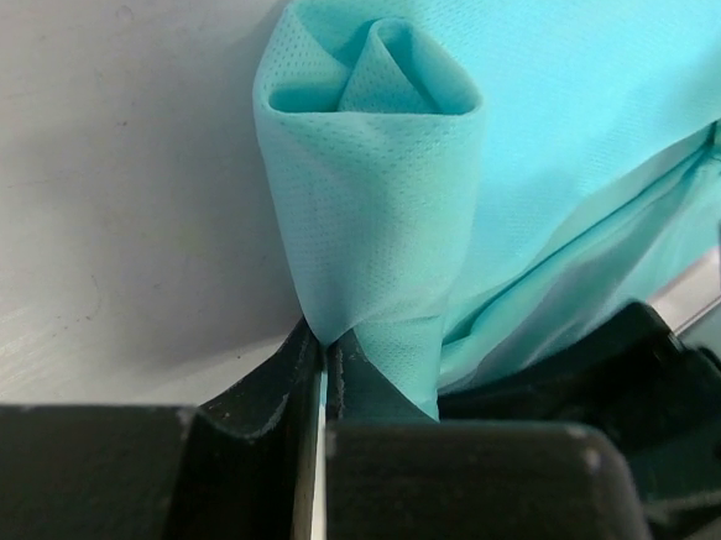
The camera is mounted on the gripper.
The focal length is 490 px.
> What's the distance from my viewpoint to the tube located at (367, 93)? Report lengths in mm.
105
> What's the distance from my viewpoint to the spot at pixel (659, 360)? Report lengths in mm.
198
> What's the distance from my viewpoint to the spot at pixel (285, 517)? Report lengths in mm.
63
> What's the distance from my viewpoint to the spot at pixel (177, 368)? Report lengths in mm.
130
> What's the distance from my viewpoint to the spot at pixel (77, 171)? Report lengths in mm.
87
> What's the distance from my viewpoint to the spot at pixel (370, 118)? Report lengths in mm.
95
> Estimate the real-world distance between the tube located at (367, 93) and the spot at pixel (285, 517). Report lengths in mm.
83
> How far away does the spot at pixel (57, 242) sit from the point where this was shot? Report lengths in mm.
92
